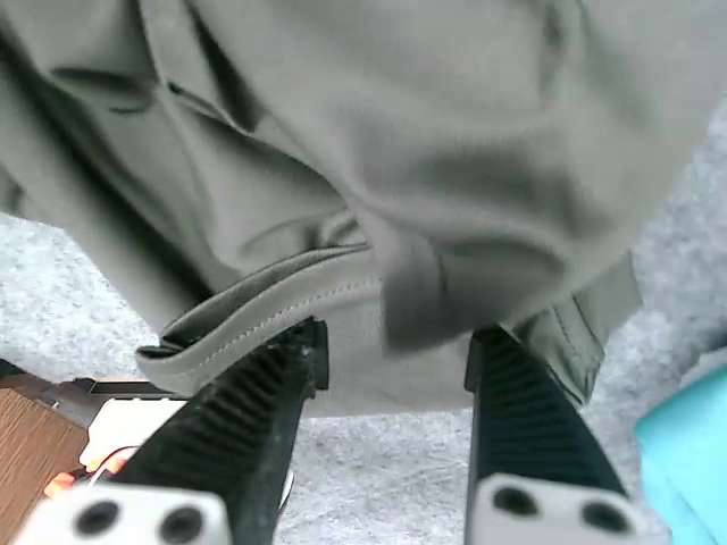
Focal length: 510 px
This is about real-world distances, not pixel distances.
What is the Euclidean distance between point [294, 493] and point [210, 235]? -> 176 millimetres
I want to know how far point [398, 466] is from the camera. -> 248 millimetres
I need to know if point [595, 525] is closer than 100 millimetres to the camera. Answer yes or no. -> yes
